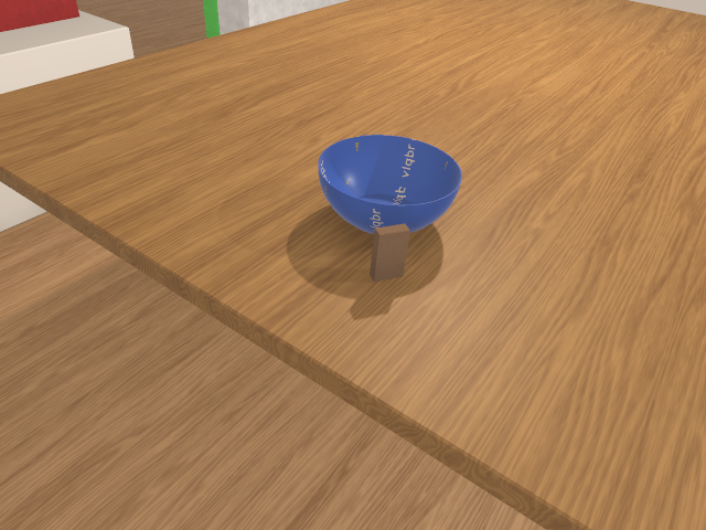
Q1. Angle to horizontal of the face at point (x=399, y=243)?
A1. 90 degrees

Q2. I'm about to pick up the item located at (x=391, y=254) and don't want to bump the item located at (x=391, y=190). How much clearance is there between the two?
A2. 16 millimeters

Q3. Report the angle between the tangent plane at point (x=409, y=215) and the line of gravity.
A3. 10 degrees

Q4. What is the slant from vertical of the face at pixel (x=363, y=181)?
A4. 44 degrees

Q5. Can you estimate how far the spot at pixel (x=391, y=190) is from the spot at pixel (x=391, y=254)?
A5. 165 millimeters

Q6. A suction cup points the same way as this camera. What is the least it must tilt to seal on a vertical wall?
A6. 39 degrees

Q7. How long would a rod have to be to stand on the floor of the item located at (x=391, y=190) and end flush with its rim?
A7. 64 millimeters

